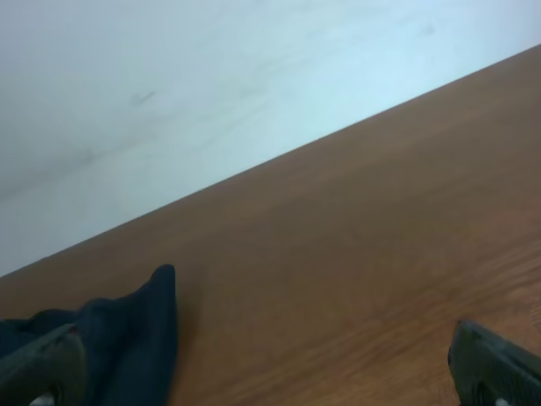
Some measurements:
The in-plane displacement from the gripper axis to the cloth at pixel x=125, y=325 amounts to 5.2 inches left and 6.8 inches down.
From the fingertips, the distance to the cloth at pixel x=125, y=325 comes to 11.4 inches.
